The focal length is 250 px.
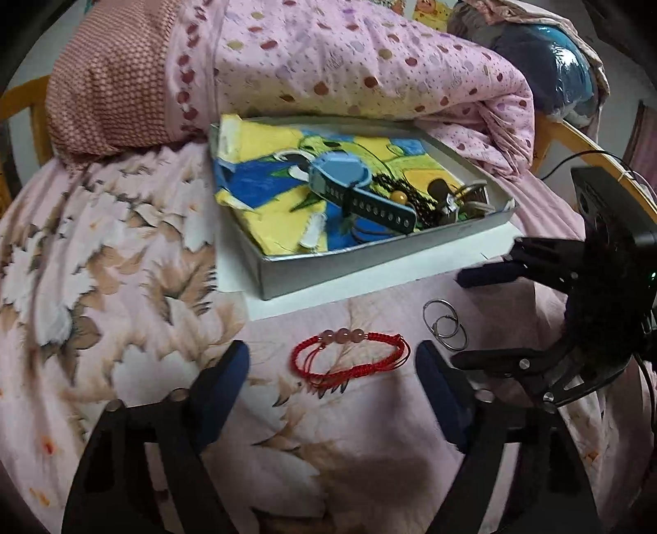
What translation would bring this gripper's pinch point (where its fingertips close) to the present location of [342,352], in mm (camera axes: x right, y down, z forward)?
(7, 6, 3)

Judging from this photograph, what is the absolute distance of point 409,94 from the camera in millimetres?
271

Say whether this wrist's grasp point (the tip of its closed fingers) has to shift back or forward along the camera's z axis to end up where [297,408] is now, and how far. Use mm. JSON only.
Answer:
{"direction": "back", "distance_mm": 23}

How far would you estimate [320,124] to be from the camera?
316 millimetres

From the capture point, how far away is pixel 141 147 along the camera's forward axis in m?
0.250

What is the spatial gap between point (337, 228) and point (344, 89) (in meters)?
0.207

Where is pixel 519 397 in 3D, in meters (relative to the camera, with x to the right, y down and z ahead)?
(0.131, 0.083, 0.123)

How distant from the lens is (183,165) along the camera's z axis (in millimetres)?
227

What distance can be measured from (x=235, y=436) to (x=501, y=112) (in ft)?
1.960

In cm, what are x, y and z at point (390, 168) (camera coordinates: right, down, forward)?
(7.9, -14.1, 30.1)

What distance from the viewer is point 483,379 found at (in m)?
0.132

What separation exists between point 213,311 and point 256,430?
72mm

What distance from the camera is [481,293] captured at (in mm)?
184

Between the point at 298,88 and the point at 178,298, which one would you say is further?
the point at 298,88

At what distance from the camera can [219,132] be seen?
23.8 centimetres

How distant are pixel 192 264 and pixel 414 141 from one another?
402mm

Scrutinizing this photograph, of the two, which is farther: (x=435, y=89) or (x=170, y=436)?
(x=435, y=89)

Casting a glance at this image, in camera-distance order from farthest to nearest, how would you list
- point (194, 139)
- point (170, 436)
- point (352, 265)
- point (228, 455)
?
point (194, 139) > point (352, 265) > point (228, 455) > point (170, 436)

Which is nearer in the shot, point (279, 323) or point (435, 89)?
point (279, 323)

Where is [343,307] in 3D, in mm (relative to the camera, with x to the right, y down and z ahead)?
(8, 19, 155)

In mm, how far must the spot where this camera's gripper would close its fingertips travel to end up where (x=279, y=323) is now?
32

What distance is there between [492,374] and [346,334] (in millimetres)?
97

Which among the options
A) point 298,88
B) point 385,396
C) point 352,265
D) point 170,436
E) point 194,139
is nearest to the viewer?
point 170,436

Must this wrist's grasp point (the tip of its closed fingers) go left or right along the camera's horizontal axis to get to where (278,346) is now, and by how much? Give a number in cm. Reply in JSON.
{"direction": "left", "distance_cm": 2.8}

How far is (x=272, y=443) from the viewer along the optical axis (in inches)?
3.68

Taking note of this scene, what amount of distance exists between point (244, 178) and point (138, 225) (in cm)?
11.3

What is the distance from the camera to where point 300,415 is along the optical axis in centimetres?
10.5
